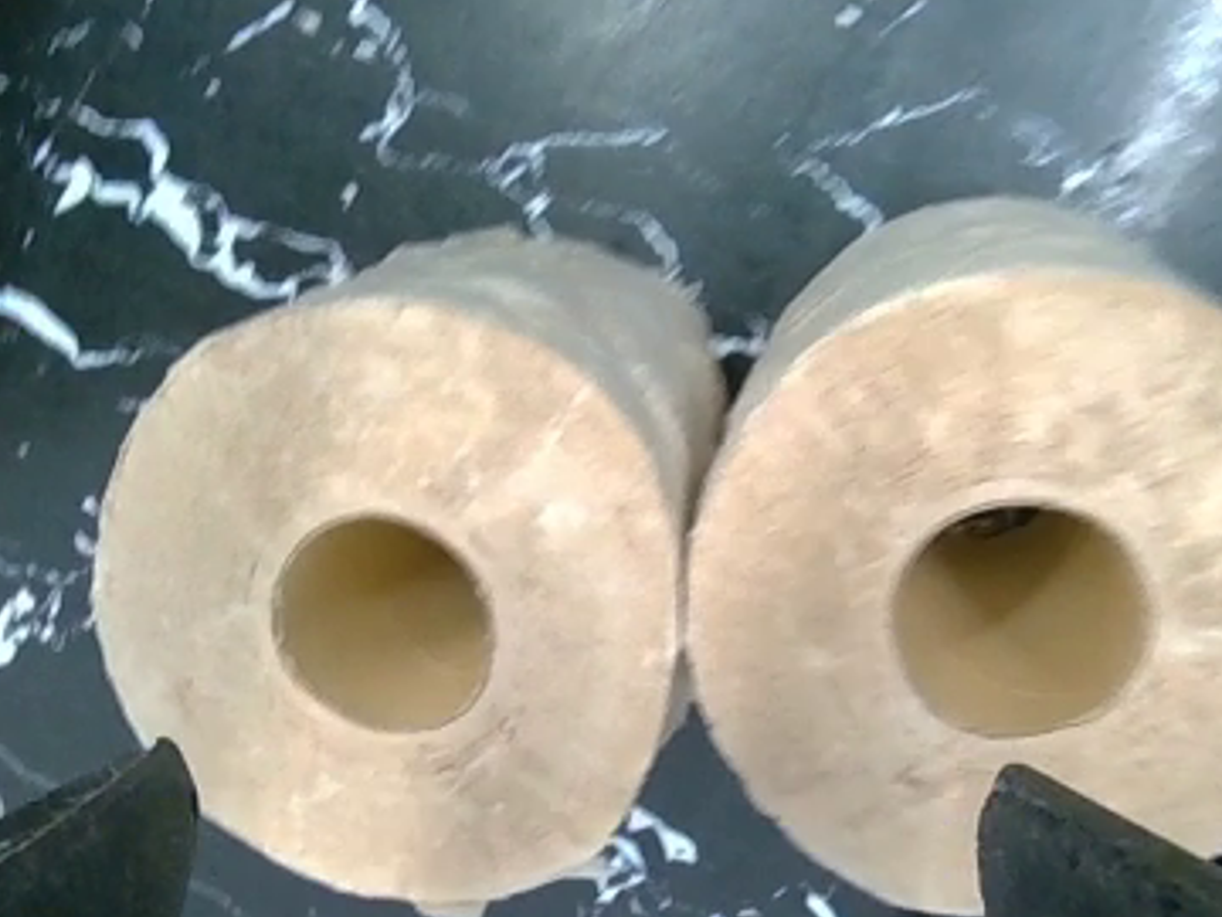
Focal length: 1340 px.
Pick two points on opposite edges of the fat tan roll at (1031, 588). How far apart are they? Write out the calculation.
Actual span ≈ 10.9 cm
Edge pixels: (843, 872), (1219, 307)
Span in pixels = √((1219 − 843)² + (872 − 307)²) = 679 px
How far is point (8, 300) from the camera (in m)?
0.336
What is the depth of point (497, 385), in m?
0.212
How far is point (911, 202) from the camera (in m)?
0.291
